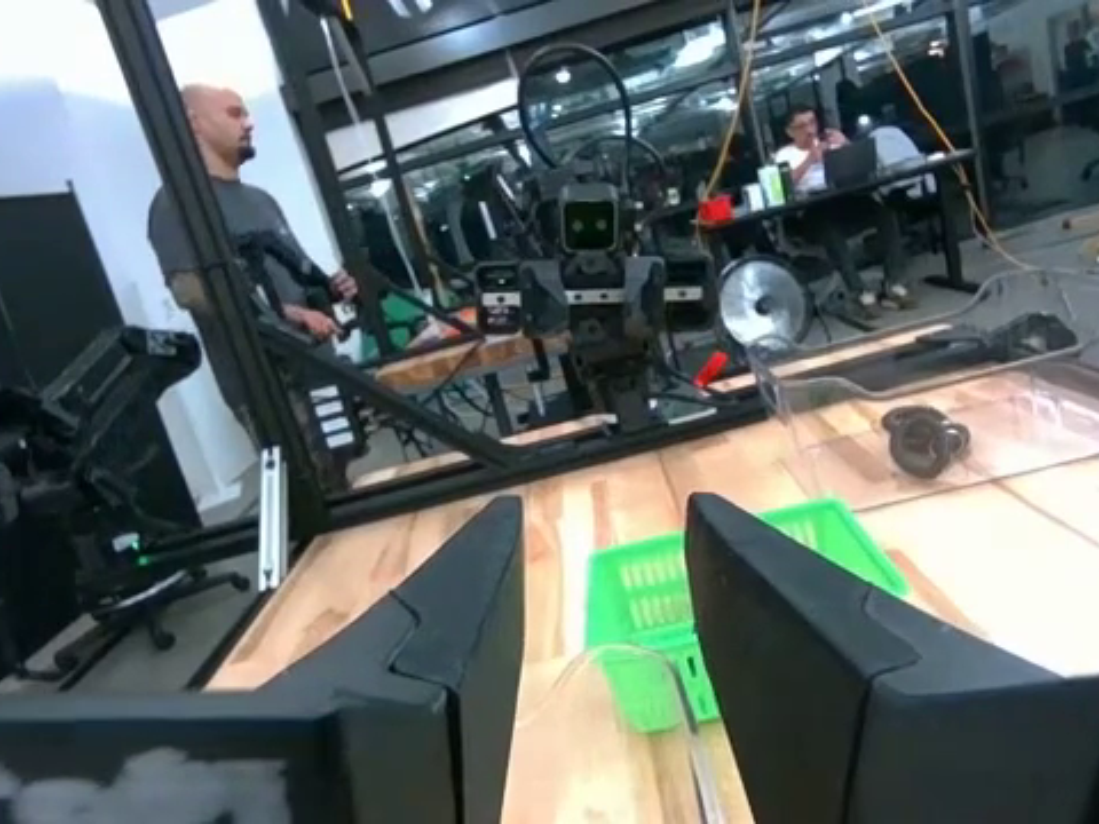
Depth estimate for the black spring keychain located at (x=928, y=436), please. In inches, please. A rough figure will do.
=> Close to 20 in.
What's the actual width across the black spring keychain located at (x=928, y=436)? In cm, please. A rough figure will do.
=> I'd put it at 6 cm.
